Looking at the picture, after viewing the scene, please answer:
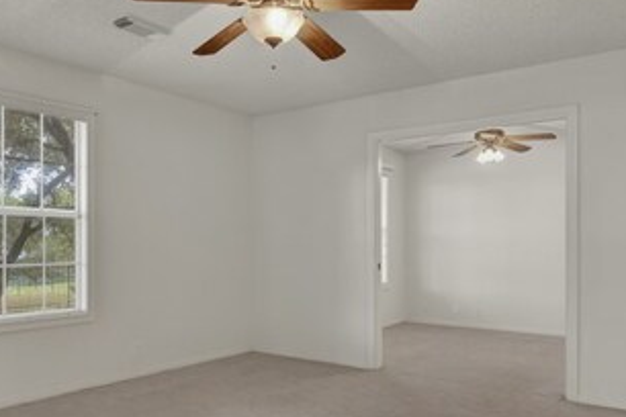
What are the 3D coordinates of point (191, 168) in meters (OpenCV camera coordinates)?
(-1.23, -0.39, 5.68)

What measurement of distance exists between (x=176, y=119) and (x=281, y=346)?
261cm

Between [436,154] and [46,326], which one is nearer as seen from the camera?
[46,326]

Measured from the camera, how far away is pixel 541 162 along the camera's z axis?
25.3ft

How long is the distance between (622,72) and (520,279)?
154 inches

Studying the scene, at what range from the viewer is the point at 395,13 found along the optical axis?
144 inches

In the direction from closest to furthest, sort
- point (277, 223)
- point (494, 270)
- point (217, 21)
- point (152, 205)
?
point (217, 21) < point (152, 205) < point (277, 223) < point (494, 270)

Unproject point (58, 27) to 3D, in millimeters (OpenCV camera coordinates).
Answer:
(-1715, -1204, 3806)

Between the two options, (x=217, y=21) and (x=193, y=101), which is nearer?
(x=217, y=21)

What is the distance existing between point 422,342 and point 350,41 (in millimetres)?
4077

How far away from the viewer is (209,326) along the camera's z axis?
576 centimetres

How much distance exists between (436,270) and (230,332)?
368 centimetres

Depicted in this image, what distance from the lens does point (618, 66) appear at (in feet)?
14.5

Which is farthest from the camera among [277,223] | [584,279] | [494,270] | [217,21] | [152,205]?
[494,270]

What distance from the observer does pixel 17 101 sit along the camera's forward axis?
4239 mm

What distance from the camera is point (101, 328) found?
474cm

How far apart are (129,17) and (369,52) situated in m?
1.74

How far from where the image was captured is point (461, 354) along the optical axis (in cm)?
616

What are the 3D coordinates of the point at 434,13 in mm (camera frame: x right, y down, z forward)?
(741, -1198, 3667)

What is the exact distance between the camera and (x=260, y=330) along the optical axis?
20.5ft

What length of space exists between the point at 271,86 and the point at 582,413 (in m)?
3.65

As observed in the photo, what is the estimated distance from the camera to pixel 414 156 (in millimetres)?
8738
